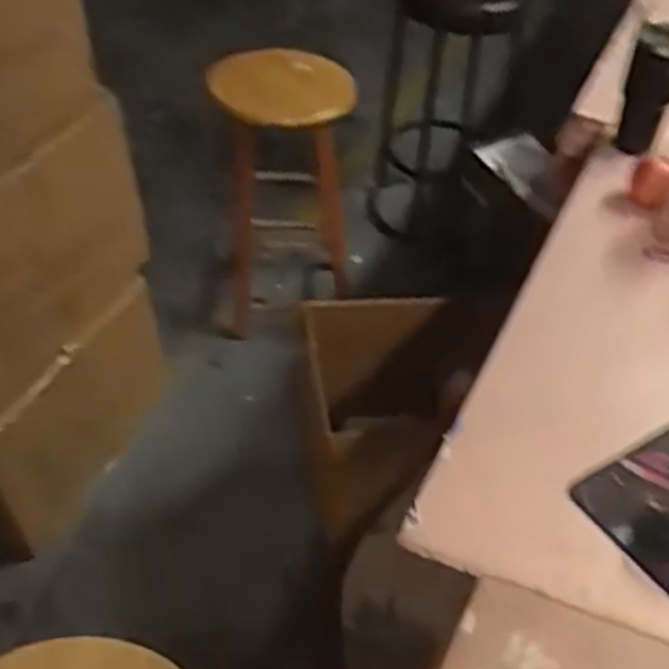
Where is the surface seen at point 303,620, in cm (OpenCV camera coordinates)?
(-5.1, 46.7, 129.1)

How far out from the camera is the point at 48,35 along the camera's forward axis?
143.5 cm

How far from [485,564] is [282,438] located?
2.972 feet

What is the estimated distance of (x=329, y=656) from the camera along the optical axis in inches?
49.02

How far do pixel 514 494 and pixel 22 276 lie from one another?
3.113 ft

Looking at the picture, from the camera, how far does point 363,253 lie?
2.332 metres

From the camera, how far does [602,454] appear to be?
0.874m

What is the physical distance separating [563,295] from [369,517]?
51.6 cm

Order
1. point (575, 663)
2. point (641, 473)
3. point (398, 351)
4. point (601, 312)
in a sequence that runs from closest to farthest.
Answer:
point (575, 663), point (641, 473), point (601, 312), point (398, 351)

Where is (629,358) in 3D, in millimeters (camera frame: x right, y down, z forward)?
(368, 32, 1004)

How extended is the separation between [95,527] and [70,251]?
497 millimetres

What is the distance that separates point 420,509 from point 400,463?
2.199ft

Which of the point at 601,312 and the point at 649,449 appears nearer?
the point at 649,449

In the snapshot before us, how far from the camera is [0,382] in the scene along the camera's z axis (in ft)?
4.443

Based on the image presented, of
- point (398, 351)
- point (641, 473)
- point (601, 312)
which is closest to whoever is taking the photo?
point (641, 473)

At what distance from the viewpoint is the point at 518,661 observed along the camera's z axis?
70.3 centimetres

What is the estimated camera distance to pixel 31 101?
4.655 feet

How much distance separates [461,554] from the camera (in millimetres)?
791

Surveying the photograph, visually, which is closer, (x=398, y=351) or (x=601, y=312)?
(x=601, y=312)

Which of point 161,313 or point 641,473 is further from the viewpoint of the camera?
point 161,313

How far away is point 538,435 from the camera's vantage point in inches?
35.13

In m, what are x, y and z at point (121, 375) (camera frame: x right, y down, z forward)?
(-0.406, 0.095, 1.677)

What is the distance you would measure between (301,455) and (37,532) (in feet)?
1.625
